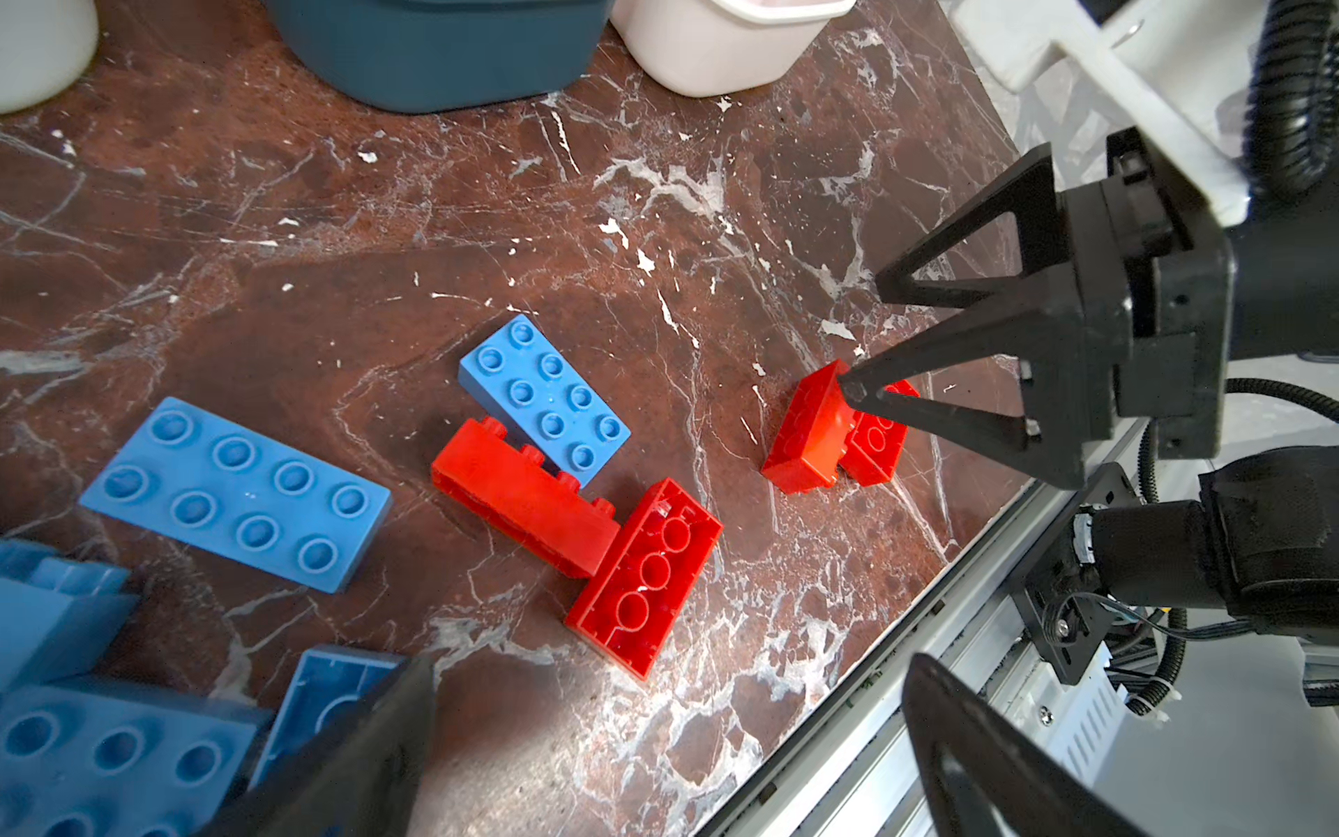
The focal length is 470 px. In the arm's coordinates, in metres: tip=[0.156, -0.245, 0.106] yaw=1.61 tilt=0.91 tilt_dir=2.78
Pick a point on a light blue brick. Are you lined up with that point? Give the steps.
Light blue brick: pixel (123, 759)
Spot straight below the gripper: (545, 647)
Offset right in the image ≈ -0.104 m
Offset up in the image ≈ -0.017 m
Image right, in the arm's axes = (cos(yaw), sin(yaw)) = (cos(1.61), sin(1.61)) = (-0.039, 0.999)
Image up, in the arm's axes = (-sin(yaw), cos(yaw)) = (-0.999, -0.039)
Move = offset right × image right + offset up × image up = -0.104 × (-0.039, 0.999) + (-0.017) × (-0.999, -0.039) = (0.021, -0.103) m
New position = tip + move = (0.156, -0.245) + (0.021, -0.103) = (0.177, -0.348) m
Length of the move = √(0.021² + (-0.103)²) = 0.105 m
Lined up (within 0.02 m)? 0.105 ≥ 0.02, so no
